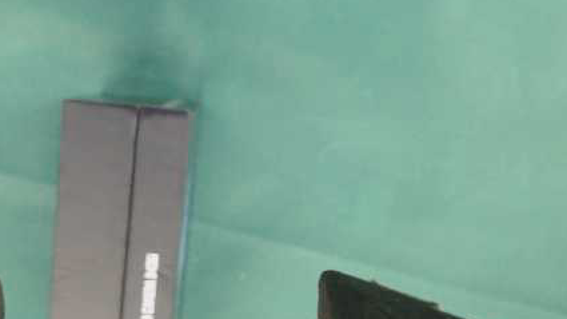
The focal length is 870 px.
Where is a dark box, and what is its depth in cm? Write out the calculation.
Location: (123, 182)
Edge pixels: (55, 266), (179, 276)
Size in the image = √((179 − 55)² + (276 − 266)²) = 124 px
True size ≈ 5.1 cm
Distance from the camera = focal length × true size ÷ size in the image = 870 × 5.1 ÷ 124 = 35.8 cm
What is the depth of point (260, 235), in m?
0.435
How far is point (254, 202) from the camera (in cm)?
43.2
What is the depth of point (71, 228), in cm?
35.0
